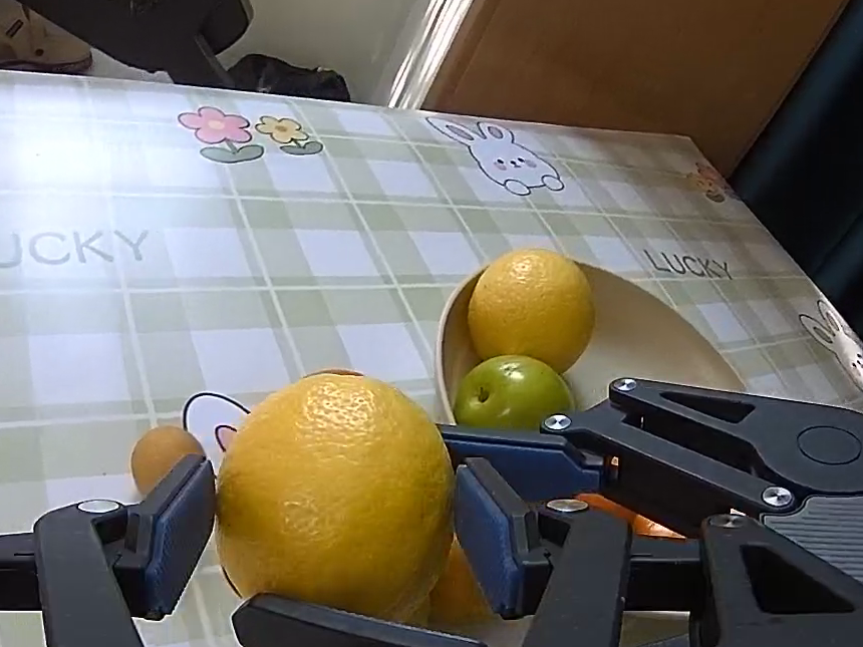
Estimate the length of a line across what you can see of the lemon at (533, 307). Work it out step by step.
Real size: about 5.3 cm
Edge pixels: (472, 296), (593, 318)
Size in pixels = sqrt((593 - 472)^2 + (318 - 296)^2) = 123 px
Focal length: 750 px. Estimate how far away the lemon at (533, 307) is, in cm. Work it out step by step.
Depth = focal length * real size / size in pixels = 750 * 5.3 / 123 = 32.3 cm
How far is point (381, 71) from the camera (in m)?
1.337
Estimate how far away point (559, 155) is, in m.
0.522
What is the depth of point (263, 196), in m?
0.373
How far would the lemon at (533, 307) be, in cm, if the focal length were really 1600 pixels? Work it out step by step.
Depth = focal length * real size / size in pixels = 1600 * 5.3 / 123 = 68.9 cm
